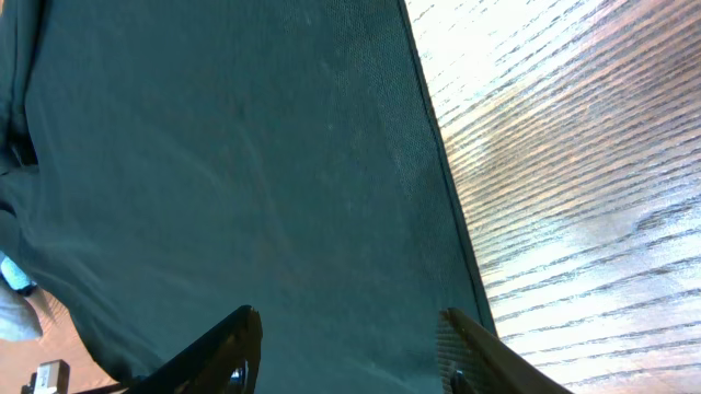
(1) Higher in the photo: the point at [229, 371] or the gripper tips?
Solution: the gripper tips
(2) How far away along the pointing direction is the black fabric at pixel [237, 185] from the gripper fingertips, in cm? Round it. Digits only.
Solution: 13
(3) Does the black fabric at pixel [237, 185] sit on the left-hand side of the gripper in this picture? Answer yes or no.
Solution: yes
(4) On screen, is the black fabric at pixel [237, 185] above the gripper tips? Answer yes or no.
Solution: yes
